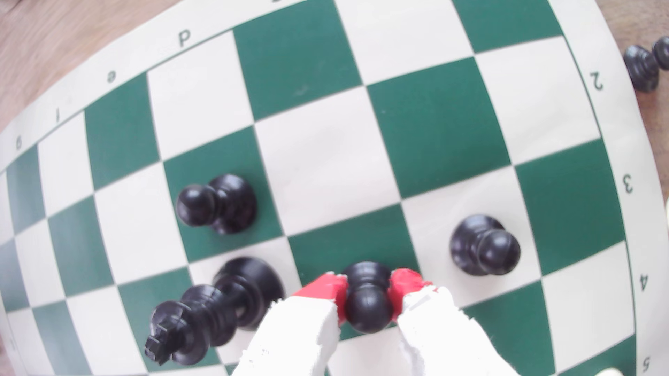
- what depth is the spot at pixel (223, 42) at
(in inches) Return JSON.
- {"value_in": 5.4}
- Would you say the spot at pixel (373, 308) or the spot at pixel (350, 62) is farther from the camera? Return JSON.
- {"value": "spot at pixel (350, 62)"}
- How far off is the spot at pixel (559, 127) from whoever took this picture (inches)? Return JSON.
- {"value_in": 4.9}
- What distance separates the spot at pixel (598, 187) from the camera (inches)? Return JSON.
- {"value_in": 4.8}
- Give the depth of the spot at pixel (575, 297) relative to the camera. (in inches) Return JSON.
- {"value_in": 4.9}
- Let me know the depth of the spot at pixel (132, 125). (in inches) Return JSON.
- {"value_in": 5.6}
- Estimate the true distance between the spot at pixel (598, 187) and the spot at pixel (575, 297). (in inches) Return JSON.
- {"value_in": 1.5}
